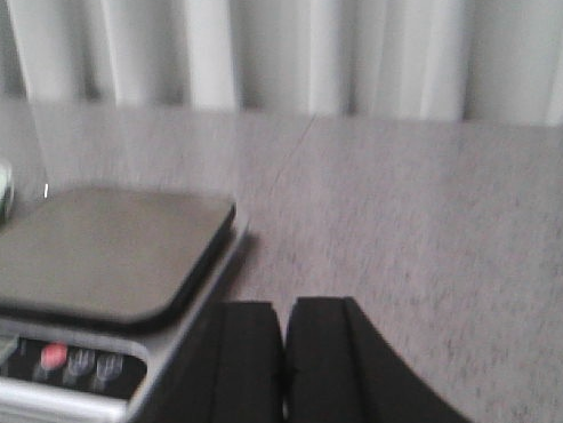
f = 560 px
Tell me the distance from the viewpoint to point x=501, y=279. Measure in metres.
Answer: 0.367m.
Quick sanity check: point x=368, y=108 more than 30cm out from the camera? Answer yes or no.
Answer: Yes.
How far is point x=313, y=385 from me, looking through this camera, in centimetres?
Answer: 9.1cm.
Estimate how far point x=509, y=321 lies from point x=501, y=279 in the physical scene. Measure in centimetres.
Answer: 4.3cm.
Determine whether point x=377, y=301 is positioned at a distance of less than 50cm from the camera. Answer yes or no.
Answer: Yes.
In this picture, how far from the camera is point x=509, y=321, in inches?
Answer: 13.0in.
